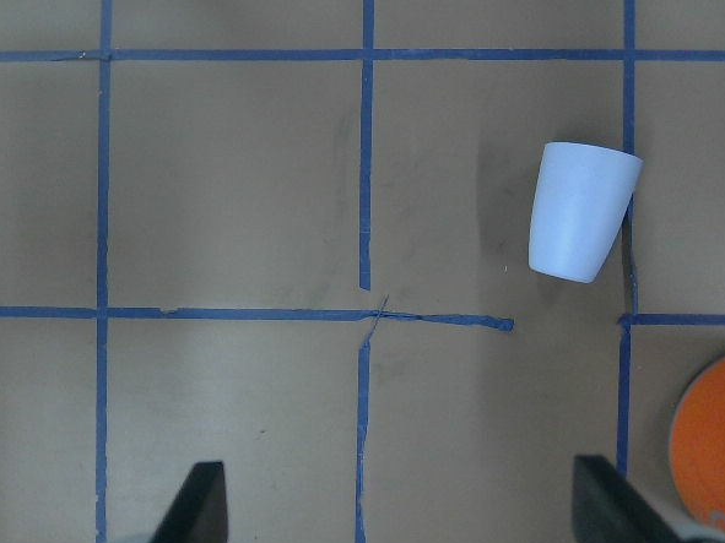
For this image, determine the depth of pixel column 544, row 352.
526 mm

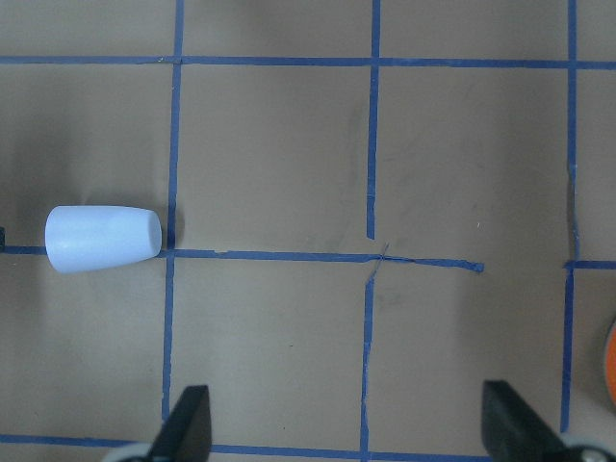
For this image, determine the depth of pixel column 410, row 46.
546 mm

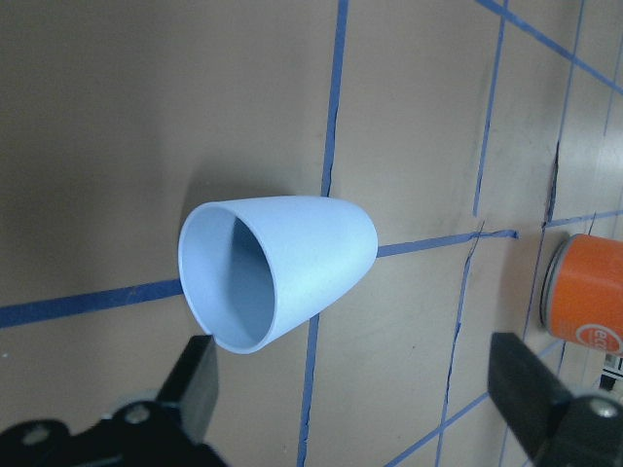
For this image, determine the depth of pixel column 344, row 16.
311 mm

